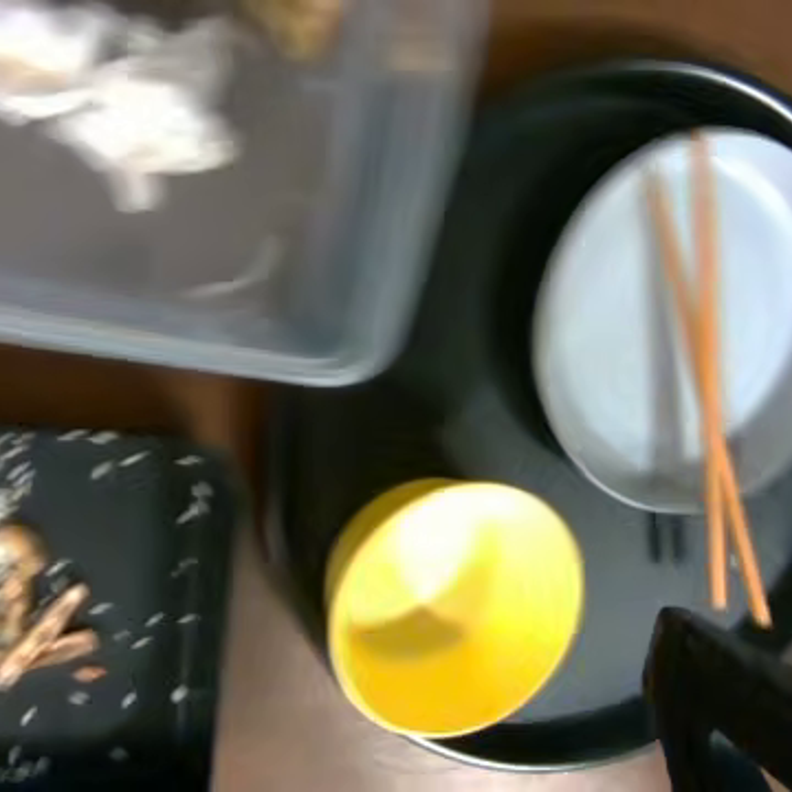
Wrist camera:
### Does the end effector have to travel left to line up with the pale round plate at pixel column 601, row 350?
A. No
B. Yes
A

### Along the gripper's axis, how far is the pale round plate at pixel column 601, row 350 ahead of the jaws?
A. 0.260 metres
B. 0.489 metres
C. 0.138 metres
A

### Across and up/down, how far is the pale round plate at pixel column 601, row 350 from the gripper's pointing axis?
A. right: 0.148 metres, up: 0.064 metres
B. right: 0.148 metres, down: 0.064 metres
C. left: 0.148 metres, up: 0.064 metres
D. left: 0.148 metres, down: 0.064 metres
B

